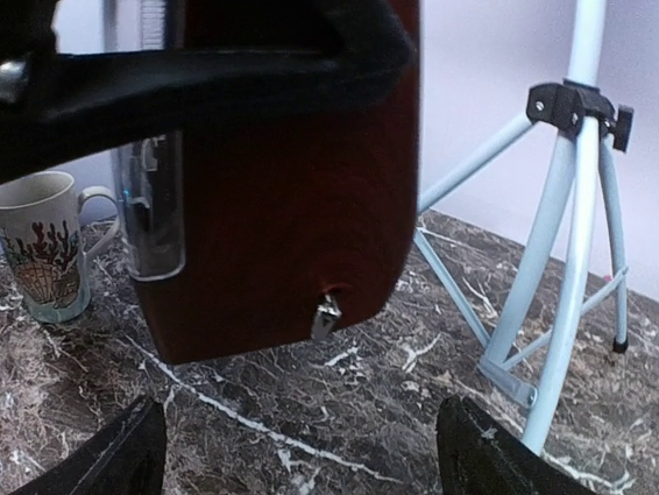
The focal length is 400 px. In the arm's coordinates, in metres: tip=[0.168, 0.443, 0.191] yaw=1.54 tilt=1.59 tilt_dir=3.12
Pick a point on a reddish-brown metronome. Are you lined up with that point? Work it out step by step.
Reddish-brown metronome: pixel (287, 170)
Where the gripper would land if lowered vertically: (301, 419)
Gap right in the image ≈ -0.008 m
Gap up in the image ≈ 0.021 m
Image right, in the arm's axes = (cos(yaw), sin(yaw)) = (cos(1.54), sin(1.54)) = (0.031, 1.000)
Image up, in the arm's axes = (-sin(yaw), cos(yaw)) = (-1.000, 0.031)
Move = gap right · image right + gap up · image up = -0.008 · (0.031, 1.000) + 0.021 · (-1.000, 0.031) = (-0.021, -0.007) m
Goal = tip + move = (0.168, 0.443) + (-0.021, -0.007) = (0.147, 0.436) m
Length of the move = √((-0.021)² + (-0.007)²) = 0.022 m
Lined up (within 0.02 m)? 0.022 ≥ 0.02, so no
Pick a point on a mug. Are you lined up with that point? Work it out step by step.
Mug: pixel (42, 245)
Where the gripper would land if lowered vertically: (301, 419)
Gap right in the image ≈ -0.232 m
Gap up in the image ≈ 0.208 m
Image right, in the arm's axes = (cos(yaw), sin(yaw)) = (cos(1.54), sin(1.54)) = (0.031, 1.000)
Image up, in the arm's axes = (-sin(yaw), cos(yaw)) = (-1.000, 0.031)
Move = gap right · image right + gap up · image up = -0.232 · (0.031, 1.000) + 0.208 · (-1.000, 0.031) = (-0.215, -0.226) m
Goal = tip + move = (0.168, 0.443) + (-0.215, -0.226) = (-0.047, 0.217) m
Length of the move = √((-0.215)² + (-0.226)²) = 0.312 m
Lined up (within 0.02 m)? 0.312 ≥ 0.02, so no
